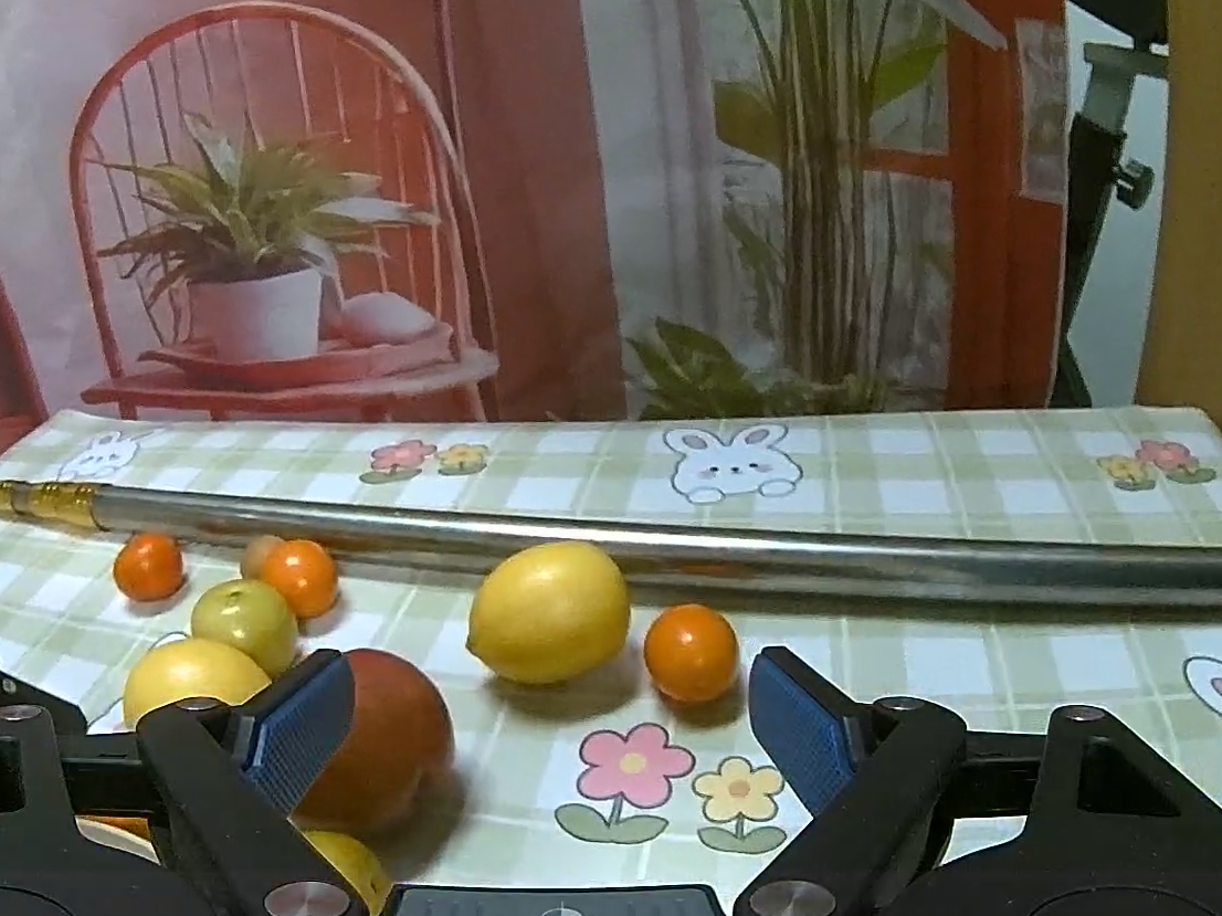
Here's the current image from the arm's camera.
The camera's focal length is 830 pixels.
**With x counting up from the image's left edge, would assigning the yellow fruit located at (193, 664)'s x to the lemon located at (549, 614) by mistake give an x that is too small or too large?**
Too small.

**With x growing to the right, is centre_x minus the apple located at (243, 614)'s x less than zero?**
No.

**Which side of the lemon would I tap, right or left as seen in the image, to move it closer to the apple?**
Right.

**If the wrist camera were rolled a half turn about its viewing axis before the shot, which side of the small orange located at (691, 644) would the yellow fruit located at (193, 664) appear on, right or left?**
Right.

